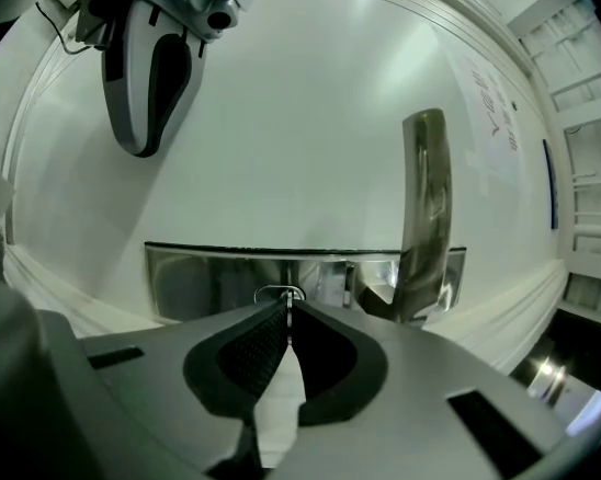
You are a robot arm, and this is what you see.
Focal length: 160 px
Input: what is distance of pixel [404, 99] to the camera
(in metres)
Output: about 0.119 m
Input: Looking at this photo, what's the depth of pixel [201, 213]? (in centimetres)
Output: about 12.6 cm
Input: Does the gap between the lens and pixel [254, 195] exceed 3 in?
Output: yes
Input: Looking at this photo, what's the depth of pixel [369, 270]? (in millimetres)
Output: about 140 mm
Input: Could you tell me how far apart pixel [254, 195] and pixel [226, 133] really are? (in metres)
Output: about 0.062 m
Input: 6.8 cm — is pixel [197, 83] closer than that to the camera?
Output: no
